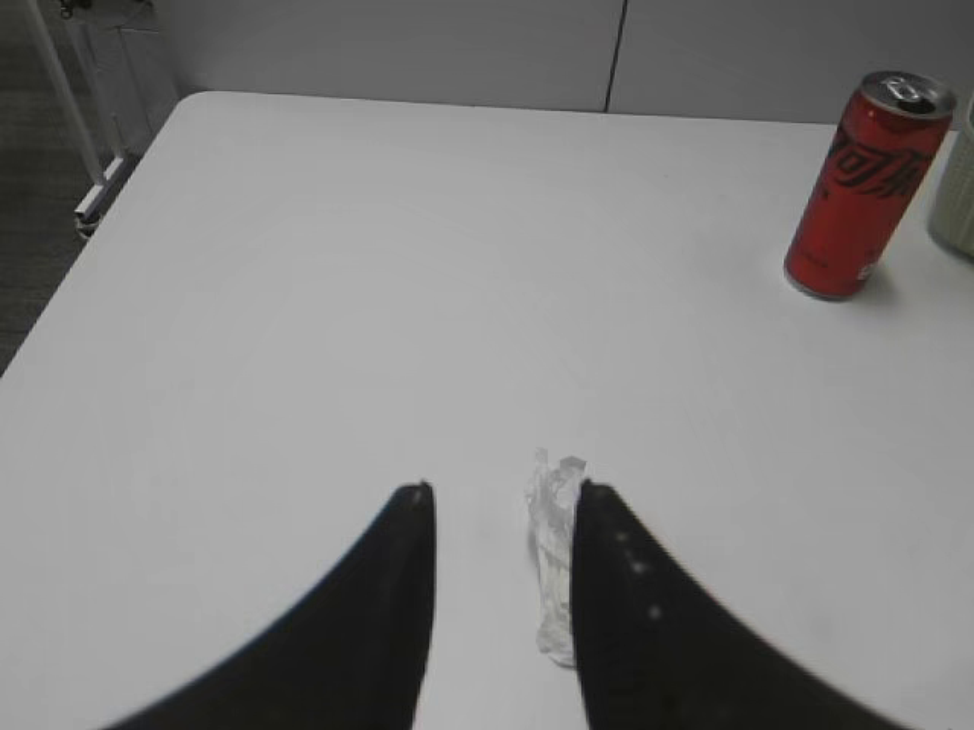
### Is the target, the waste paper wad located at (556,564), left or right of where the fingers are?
That's right.

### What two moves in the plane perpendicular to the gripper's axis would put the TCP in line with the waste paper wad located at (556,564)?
The gripper should go 2.9 cm to the right and 16.3 cm down.

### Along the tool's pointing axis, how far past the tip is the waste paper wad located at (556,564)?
21.2 cm in the pointing direction.

